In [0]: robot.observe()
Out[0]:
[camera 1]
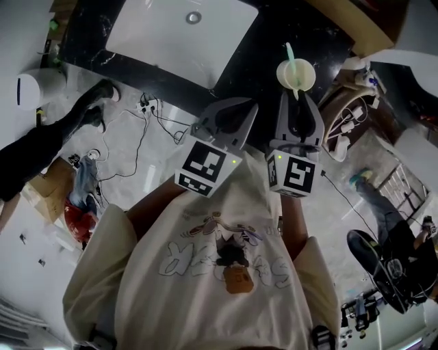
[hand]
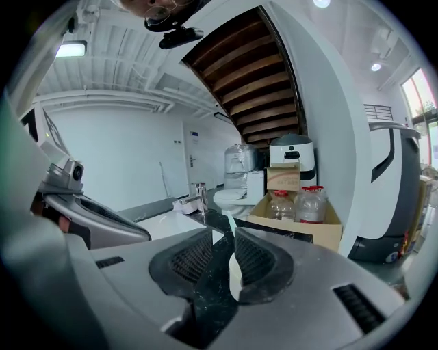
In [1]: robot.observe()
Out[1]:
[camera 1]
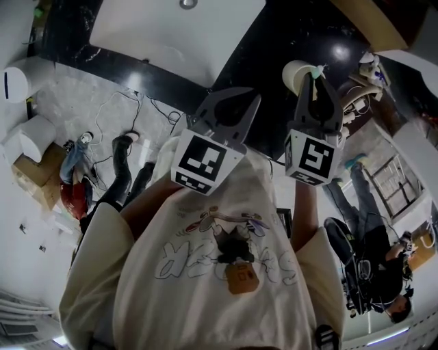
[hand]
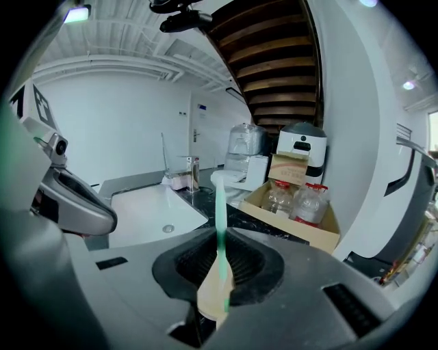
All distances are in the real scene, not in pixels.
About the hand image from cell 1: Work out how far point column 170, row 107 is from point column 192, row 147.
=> Looks like 1.17 metres.
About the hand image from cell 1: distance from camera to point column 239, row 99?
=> Roughly 2.74 metres.
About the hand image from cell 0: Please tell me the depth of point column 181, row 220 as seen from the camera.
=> Depth: 0.51 metres.
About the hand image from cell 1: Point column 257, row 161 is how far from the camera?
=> Maybe 0.94 metres.
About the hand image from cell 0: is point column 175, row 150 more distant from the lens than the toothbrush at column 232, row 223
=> yes
